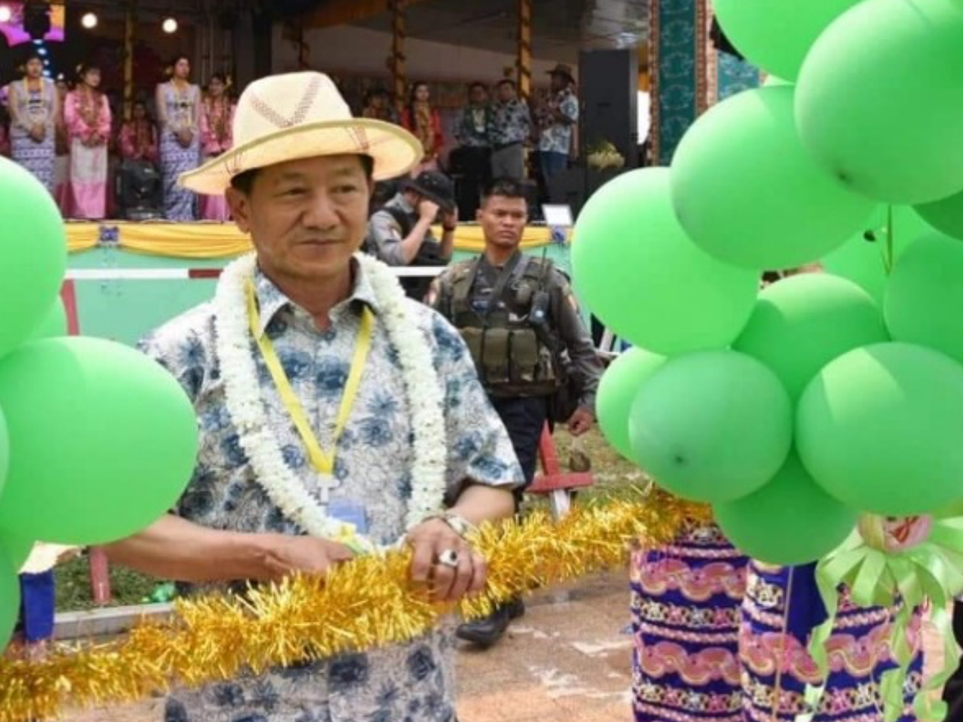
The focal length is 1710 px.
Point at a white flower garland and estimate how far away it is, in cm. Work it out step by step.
Pixel: (267, 441)
Edges: (213, 310), (444, 490)
Apparent size = √((444 − 213)² + (490 − 310)²) = 293 px
Real size ≈ 39.9 cm
Depth = focal length × real size ÷ apparent size = 1710 × 39.9 ÷ 293 = 232.9 cm
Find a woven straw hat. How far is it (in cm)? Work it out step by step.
Pixel: (300, 133)
Edges: (179, 177), (415, 136)
Apparent size = √((415 − 179)² + (177 − 136)²) = 240 px
Real size ≈ 33.5 cm
Depth = focal length × real size ÷ apparent size = 1710 × 33.5 ÷ 240 = 238.7 cm
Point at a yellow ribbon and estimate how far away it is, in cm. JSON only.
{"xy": [913, 590], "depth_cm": 212.8}
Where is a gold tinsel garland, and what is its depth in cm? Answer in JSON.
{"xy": [302, 621], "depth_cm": 205.3}
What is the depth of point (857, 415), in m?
1.772
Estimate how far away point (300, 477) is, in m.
2.283
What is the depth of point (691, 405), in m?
1.844
